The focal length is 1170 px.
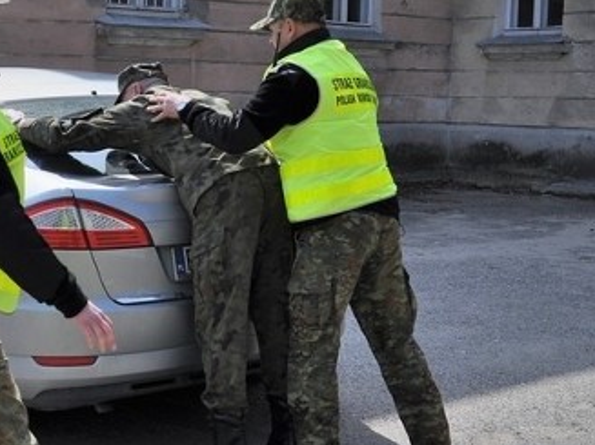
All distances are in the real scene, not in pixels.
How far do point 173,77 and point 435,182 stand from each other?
410 cm

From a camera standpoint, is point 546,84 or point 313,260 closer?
point 313,260

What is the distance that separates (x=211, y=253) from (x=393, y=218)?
2.30 feet

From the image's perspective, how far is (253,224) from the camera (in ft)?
14.7

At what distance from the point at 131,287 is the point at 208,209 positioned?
428mm

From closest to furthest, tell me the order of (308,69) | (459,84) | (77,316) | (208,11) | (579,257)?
(77,316), (308,69), (579,257), (208,11), (459,84)

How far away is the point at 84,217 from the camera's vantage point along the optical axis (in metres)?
4.40

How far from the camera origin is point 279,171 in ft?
14.9

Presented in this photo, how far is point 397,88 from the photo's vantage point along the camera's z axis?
1586 centimetres

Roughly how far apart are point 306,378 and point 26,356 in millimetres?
1061

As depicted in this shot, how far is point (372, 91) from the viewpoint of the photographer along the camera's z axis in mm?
4567

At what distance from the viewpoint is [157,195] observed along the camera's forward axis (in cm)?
456

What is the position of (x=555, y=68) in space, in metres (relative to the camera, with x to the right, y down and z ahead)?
(3.27, -1.96, 15.18)

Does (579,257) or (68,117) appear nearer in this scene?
(68,117)

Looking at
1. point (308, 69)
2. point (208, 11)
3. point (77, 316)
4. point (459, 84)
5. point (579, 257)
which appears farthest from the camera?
point (459, 84)

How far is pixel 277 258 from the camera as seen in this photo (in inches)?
181

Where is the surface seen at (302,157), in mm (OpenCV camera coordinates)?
(18, -238, 4289)

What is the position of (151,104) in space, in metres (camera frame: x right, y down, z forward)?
(-0.56, -0.45, 4.45)

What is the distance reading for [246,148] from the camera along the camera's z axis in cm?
414

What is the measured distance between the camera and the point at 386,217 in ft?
14.4

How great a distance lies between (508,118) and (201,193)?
11.8 metres

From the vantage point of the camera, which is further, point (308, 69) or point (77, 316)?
point (308, 69)

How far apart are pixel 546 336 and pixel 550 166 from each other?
867cm
